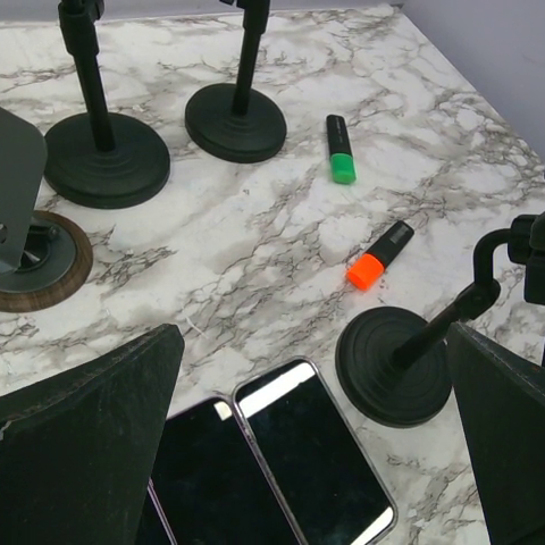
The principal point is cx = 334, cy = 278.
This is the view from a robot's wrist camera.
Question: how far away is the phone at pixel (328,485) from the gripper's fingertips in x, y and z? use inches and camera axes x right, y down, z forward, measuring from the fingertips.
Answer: (0.1, 5.4, 7.2)

